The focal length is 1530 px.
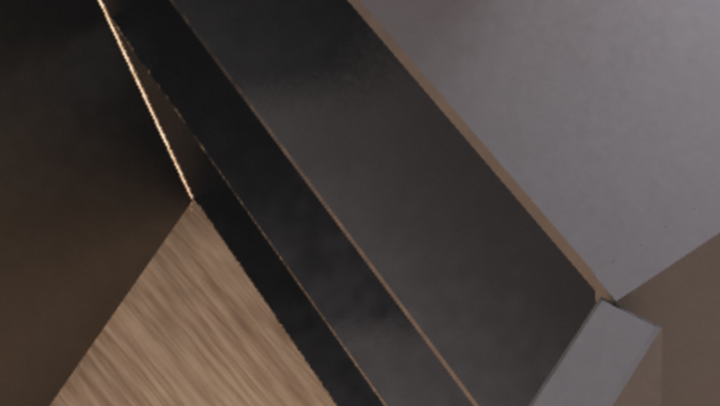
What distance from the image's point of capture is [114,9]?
35.28 inches

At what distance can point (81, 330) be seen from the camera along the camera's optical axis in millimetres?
1000

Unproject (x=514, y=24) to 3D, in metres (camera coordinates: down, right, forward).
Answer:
(-0.041, 0.035, 0.347)

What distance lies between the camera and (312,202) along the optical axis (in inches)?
31.73

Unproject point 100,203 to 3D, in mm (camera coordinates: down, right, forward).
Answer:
(0, -160, 967)

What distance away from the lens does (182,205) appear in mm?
1057

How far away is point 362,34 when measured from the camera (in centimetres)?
60.7

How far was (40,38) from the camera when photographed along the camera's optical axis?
854 millimetres

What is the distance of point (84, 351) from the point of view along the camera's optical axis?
3.322ft

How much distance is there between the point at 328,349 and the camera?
98.1cm

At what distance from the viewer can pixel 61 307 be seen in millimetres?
970

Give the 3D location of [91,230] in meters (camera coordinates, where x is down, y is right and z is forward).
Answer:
(0.017, -0.166, 0.969)
